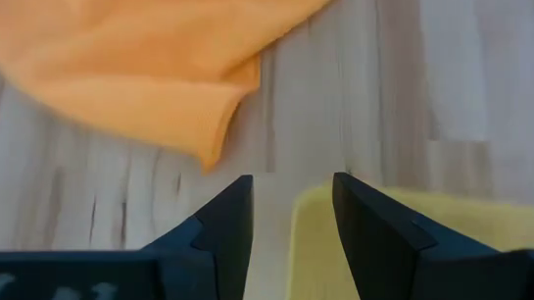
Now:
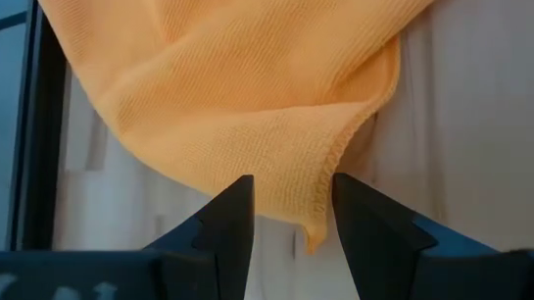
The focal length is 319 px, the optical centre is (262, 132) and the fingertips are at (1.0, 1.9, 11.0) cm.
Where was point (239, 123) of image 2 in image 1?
[154, 86]
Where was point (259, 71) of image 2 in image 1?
[168, 57]
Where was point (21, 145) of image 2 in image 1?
out of view
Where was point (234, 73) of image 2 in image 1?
[148, 55]
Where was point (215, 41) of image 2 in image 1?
[133, 32]
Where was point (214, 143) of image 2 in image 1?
[133, 98]
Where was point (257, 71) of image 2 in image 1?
[166, 57]
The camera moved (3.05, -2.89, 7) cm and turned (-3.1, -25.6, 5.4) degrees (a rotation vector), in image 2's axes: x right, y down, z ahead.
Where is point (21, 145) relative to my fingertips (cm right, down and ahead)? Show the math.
In image 1: out of view, so can't triangulate
Depth ≈ 22.5 cm
Right of the camera ≈ -17.3 cm
Down from the camera ≈ 0.9 cm
From the fingertips = (right, down, depth) − fingertips = (-17.3, 0.9, 22.5) − (1.0, 1.9, 11.0) = (-18.3, -1.0, 11.5) cm
Would closing now pinch that exact spot? no
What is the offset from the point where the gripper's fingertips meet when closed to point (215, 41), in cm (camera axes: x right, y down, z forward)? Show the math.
In image 1: (133, 32)
Lens distortion: small
Without the rotation = (133, 32) rotated by (3.1, 25.6, -5.4) degrees = (272, 26)
Shift in x = 272 − 215 = 57 px
Pixels from centre = 272 − 262 = 10 px
Depth = (focal length × move right − pixels from centre × move ahead) ÷ shift = (319 × 3.05 − 10 × 7) ÷ 57 = (972.95 − 70) ÷ 57 = 902.95 ÷ 57 = 15.8 cm
Right of the camera = (x − centre x) × depth ÷ focal length = (215 − 262) × 15.8 ÷ 319 = -2.3 cm
Down from the camera = (y − centre y) × depth ÷ focal length = (41 − 132) × 15.8 ÷ 319 = -4.5 cm
From the fingertips = (right, down, depth) − fingertips = (-2.3, -4.5, 15.8) − (1.0, 1.9, 11.0) = (-3.3, -6.4, 4.8) cm
Would closing now pinch that exact spot? no
